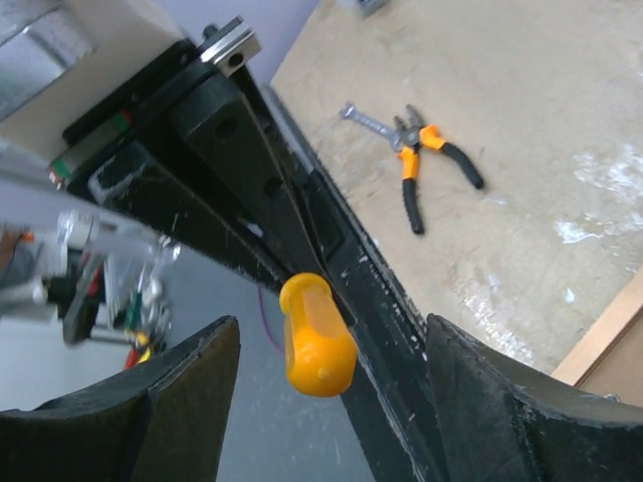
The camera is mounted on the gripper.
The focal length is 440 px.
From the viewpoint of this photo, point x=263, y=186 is 16 centimetres away.
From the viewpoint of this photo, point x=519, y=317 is 33 centimetres away.
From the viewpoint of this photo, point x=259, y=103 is 18 centimetres away.
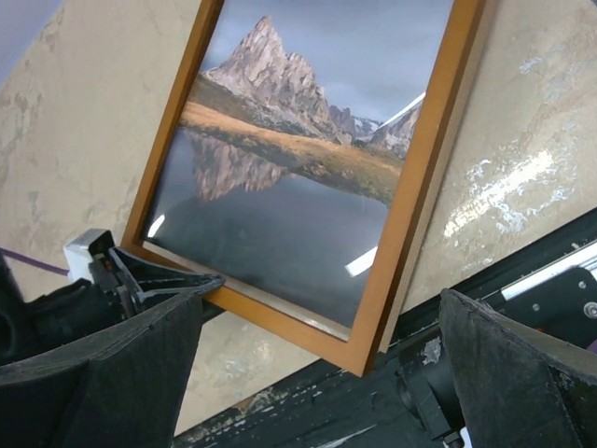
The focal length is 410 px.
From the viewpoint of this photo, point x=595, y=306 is 31 centimetres away.
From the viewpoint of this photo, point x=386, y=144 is 39 centimetres away.
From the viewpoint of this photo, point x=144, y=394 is 10 centimetres away.
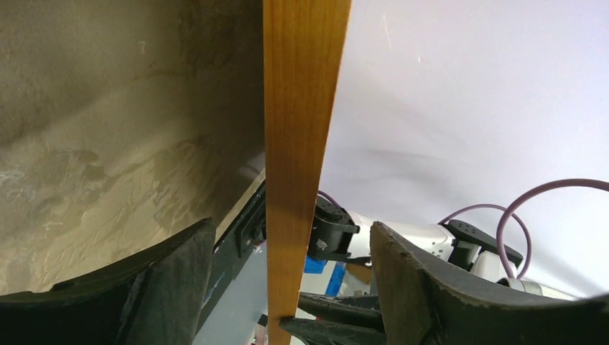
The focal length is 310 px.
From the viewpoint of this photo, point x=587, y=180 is 61 centimetres away.
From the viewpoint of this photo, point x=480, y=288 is 7 centimetres away.
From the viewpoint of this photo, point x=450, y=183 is 72 centimetres away.
